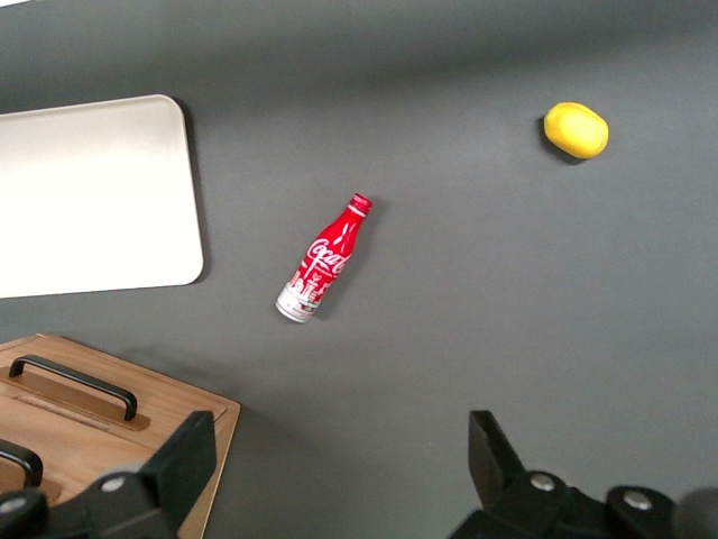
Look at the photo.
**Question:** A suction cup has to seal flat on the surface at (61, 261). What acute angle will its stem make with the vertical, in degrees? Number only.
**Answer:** 0

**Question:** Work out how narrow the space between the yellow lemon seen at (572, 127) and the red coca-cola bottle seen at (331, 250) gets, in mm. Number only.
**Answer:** 237

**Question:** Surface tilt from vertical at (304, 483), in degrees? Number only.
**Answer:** 90

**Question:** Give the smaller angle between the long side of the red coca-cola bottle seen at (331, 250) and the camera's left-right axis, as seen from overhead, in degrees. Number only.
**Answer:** 57

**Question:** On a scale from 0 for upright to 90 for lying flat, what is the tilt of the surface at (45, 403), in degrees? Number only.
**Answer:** 2

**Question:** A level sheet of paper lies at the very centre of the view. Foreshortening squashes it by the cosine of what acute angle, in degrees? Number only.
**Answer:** 10

